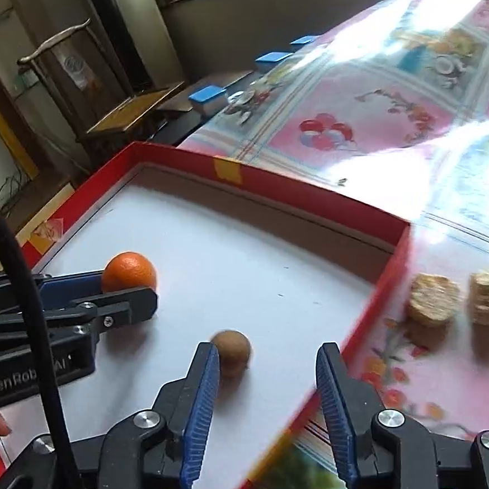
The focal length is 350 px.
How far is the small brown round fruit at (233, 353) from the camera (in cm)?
17.1
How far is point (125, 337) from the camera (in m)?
0.20
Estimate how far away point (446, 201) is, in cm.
20.5
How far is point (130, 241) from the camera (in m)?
0.25
